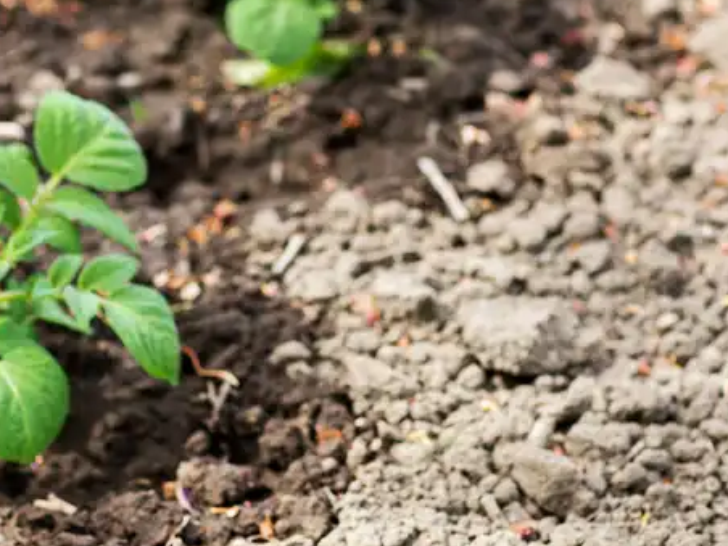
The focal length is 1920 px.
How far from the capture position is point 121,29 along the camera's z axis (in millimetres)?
3577

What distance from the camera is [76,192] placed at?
9.31ft

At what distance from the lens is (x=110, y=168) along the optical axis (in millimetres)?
2840

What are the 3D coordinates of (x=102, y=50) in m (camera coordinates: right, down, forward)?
(-0.48, -0.41, 3.50)

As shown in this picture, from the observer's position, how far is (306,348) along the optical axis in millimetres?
3067

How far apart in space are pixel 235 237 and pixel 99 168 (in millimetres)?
463

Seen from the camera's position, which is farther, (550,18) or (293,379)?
(550,18)

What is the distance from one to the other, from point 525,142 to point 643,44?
0.41m

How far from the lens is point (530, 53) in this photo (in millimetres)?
3620

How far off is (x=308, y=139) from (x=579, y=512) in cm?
90

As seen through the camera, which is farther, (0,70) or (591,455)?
(0,70)

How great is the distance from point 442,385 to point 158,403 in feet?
1.45

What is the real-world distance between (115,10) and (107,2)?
0.03 metres

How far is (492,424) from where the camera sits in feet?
9.68

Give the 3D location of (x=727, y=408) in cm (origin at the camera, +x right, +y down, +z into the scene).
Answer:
(56, 21, 302)

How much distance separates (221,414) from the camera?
3002 mm

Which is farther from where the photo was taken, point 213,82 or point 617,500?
point 213,82

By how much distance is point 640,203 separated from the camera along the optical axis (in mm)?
3352

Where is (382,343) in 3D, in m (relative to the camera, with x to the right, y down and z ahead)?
(0.03, 0.11, 3.08)

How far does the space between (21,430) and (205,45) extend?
1135 millimetres

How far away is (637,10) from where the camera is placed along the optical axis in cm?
372
